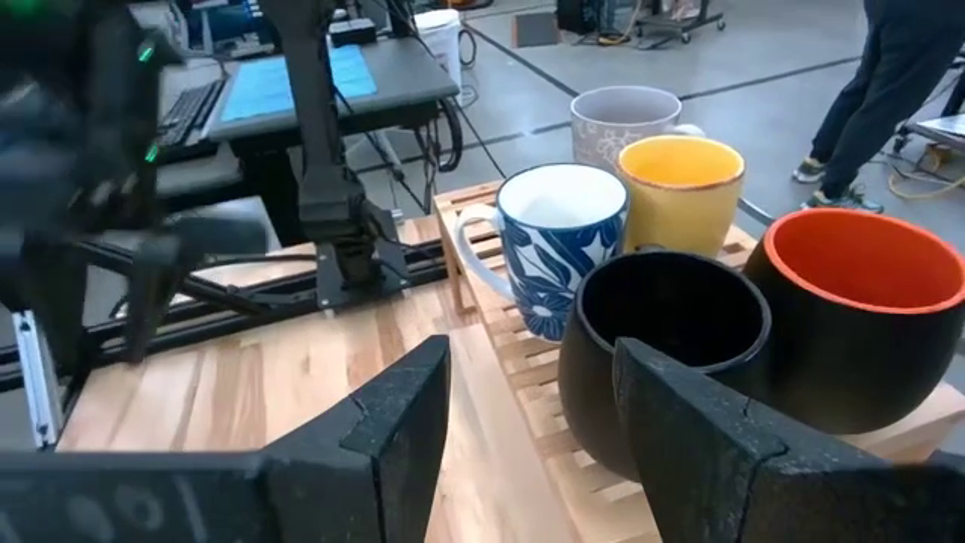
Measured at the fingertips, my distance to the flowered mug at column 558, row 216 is 0.217m.
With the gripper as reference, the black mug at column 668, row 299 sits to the right.
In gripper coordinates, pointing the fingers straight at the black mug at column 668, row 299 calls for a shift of 0.090m to the right and 0.053m down.
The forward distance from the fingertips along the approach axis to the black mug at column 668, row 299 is 0.155m.
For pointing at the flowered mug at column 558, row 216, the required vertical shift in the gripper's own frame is down.
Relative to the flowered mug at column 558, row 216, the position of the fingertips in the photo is lower.
